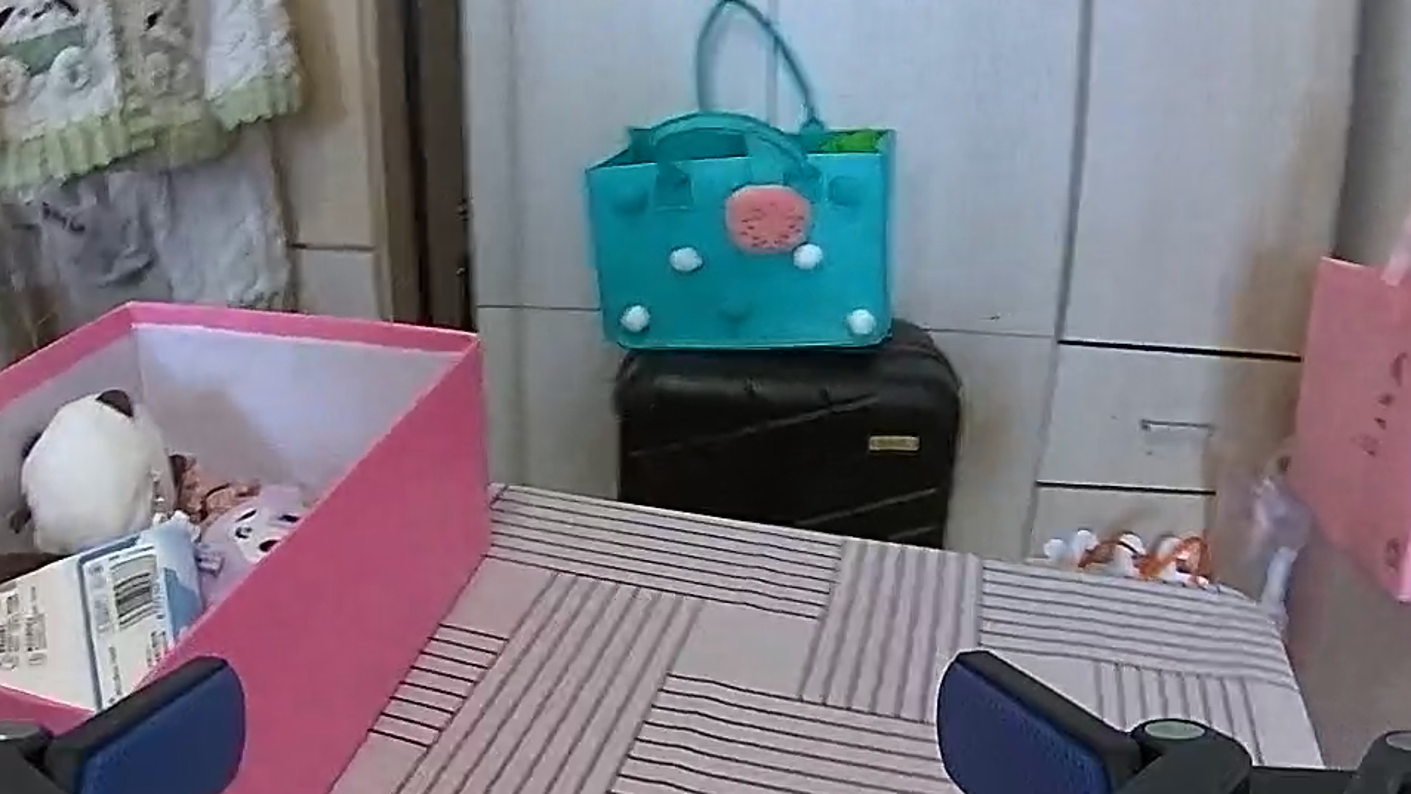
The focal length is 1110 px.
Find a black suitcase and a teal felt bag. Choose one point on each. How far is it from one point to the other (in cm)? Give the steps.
Black suitcase: pixel (788, 430), depth ≈ 108.9 cm
Teal felt bag: pixel (738, 234), depth ≈ 105.2 cm
Gap across the image ≈ 19.6 cm
Depth gap = 108.9 - 105.2 = 3.7 cm
Distance = sqrt(gap across the image^2 + depth gap^2) = sqrt(19.6^2 + 3.7^2) = 19.9 cm
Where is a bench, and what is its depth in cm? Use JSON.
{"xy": [752, 723], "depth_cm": 42.1}
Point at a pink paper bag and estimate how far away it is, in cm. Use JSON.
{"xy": [1395, 430], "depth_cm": 79.8}
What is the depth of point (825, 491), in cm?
110.8
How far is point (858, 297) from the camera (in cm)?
108.1
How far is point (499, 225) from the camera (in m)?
1.305
